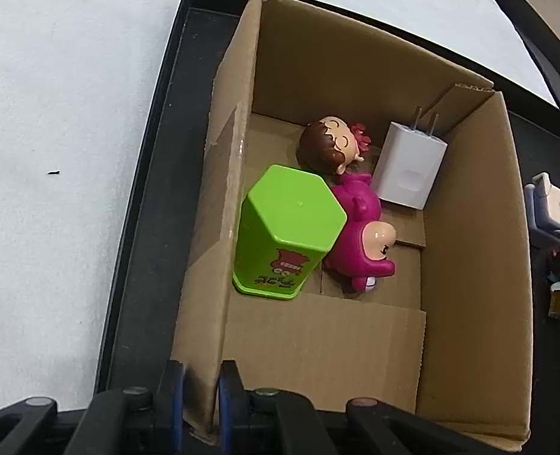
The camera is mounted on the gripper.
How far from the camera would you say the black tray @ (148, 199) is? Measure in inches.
approximately 9.8 in
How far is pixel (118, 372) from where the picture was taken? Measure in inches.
approximately 8.3 in
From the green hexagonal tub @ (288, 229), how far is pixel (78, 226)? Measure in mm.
approximately 120 mm
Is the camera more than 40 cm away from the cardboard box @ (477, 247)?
no
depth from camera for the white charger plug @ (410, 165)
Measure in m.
approximately 0.273 m
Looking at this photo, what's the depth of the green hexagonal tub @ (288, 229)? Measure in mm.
approximately 203 mm
